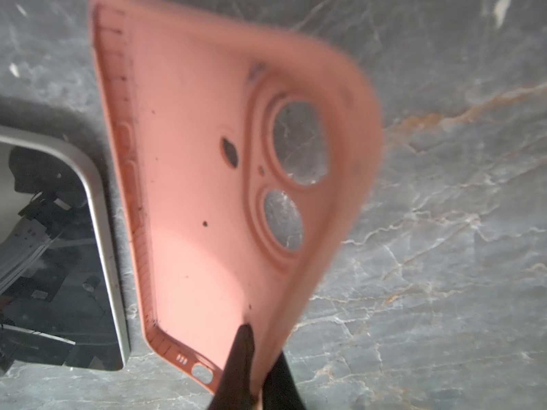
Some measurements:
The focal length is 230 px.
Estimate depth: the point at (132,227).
0.092 meters
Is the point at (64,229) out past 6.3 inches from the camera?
no
